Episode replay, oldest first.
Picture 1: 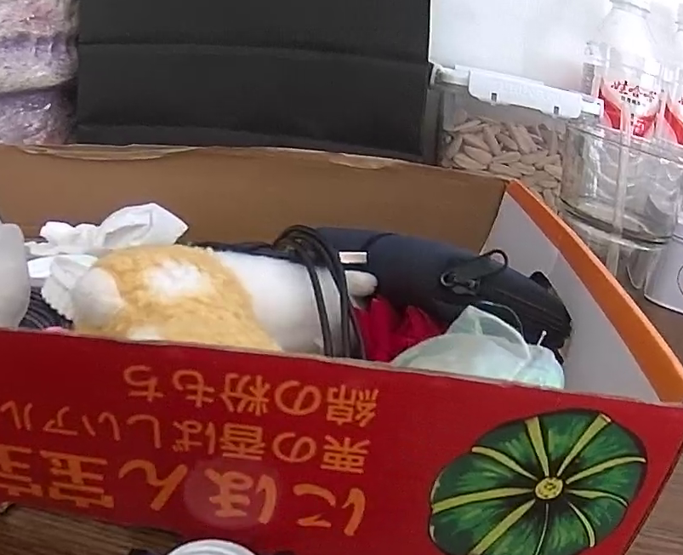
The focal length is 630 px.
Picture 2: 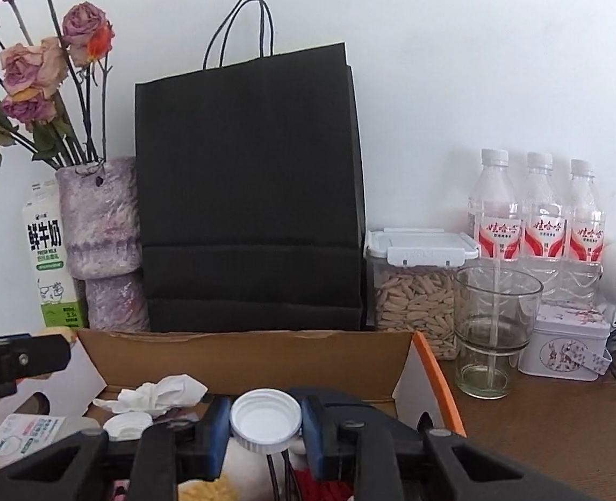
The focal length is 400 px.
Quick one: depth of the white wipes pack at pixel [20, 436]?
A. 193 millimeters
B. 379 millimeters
A.
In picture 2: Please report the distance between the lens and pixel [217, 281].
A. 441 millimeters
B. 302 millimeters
A.
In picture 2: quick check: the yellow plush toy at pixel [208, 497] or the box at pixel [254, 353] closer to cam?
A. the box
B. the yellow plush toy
B.
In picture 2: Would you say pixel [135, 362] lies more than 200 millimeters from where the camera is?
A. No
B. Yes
B.
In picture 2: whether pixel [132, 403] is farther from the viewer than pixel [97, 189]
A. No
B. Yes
A.
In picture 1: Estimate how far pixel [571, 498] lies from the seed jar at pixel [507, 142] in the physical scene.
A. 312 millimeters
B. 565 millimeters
A.
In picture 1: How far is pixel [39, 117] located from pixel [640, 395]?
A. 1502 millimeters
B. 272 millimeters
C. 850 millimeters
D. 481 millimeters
D.
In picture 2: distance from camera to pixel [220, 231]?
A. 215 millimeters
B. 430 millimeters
B.
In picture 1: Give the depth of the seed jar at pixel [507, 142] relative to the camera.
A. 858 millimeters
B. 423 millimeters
B.
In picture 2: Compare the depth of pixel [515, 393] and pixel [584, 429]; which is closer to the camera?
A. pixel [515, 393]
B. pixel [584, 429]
B.
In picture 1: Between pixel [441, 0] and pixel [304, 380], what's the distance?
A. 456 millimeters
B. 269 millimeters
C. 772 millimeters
A.
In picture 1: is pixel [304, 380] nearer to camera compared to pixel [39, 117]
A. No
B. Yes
B.
